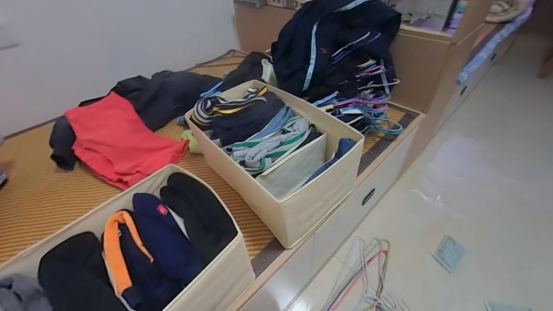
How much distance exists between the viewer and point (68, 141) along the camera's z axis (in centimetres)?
76.7

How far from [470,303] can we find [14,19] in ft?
5.58

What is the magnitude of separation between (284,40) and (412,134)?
1.911 ft

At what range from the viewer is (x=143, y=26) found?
121.8 centimetres

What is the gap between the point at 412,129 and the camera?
86.6 centimetres

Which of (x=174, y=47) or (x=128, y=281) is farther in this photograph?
(x=174, y=47)

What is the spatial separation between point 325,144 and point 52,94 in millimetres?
1104

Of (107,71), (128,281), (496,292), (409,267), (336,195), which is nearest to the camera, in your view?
(128,281)

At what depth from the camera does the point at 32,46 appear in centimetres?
83.4

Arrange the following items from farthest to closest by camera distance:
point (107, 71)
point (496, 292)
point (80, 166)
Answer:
point (107, 71)
point (80, 166)
point (496, 292)

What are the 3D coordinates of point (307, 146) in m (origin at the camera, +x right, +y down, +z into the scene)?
(0.078, -0.022, 0.580)

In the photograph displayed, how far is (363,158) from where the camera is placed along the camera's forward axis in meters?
0.74

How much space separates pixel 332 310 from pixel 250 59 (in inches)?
39.99

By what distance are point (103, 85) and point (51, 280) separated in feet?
3.49

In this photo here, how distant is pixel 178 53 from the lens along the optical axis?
1399mm

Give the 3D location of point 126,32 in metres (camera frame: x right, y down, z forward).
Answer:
(-0.745, -0.612, 1.161)

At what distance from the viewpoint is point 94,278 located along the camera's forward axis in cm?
37.5

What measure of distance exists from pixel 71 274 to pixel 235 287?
0.27 m

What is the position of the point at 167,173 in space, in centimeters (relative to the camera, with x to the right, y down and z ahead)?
(-23.3, 3.9, 49.9)

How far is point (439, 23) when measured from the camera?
0.75m

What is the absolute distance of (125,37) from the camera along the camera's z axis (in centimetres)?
116.8

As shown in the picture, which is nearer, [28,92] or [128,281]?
[128,281]

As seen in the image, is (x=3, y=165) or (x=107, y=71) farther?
(x=107, y=71)
